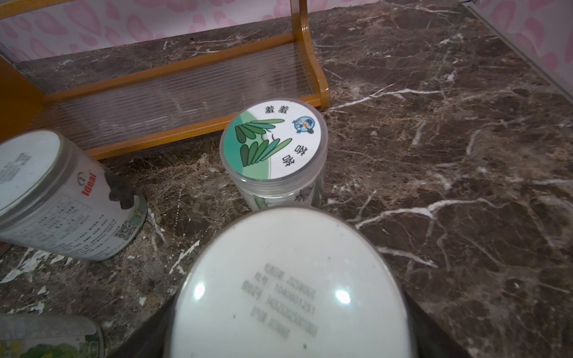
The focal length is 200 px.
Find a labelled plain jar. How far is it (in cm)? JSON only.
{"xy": [72, 211], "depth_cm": 16.8}
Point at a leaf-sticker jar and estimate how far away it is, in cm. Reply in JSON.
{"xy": [273, 147], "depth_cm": 15.1}
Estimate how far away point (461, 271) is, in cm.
16.9
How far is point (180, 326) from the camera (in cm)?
6.1
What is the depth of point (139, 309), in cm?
18.7
